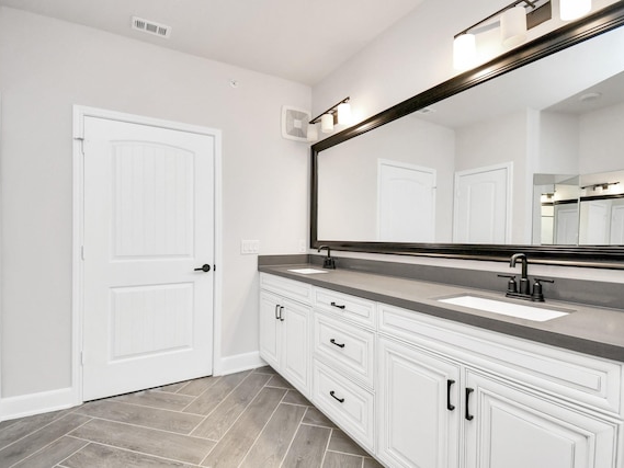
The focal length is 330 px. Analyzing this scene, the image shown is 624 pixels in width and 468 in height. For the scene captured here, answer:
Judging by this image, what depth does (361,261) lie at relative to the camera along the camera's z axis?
2.64m

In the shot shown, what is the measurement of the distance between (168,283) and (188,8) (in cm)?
195

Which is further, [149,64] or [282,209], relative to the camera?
[282,209]

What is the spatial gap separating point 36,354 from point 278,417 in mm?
1665

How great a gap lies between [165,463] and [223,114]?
2492 mm

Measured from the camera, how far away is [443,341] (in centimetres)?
133

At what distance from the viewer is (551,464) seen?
3.31 feet

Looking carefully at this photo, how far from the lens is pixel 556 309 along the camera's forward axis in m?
1.36

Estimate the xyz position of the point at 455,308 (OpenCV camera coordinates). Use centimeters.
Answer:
(56, 29, 130)

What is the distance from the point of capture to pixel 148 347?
100 inches

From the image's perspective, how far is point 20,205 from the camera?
2.12 metres

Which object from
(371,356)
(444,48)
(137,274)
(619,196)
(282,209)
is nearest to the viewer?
(619,196)

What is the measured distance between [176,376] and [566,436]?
2537 millimetres

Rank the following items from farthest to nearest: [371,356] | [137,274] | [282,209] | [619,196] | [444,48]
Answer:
1. [282,209]
2. [137,274]
3. [444,48]
4. [371,356]
5. [619,196]

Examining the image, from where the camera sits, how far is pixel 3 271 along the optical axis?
207 cm

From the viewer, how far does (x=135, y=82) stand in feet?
8.15

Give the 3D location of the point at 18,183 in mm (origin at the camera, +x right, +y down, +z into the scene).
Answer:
(-1912, -328, 2110)

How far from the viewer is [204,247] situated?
275cm

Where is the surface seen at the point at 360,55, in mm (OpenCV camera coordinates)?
(385, -1434, 2666)

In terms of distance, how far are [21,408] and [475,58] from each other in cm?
350

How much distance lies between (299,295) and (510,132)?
157 cm

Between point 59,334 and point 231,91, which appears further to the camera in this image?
point 231,91

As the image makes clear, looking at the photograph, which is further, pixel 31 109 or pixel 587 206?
pixel 31 109
